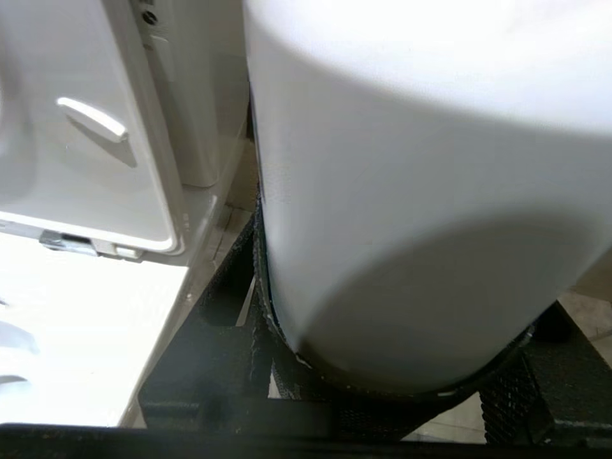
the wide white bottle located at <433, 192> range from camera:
4.4 centimetres
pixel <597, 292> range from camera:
84.4 centimetres
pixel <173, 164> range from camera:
36.1 centimetres
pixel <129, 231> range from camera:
41.1 centimetres
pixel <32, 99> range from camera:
30.4 centimetres
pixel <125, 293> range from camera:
43.3 centimetres
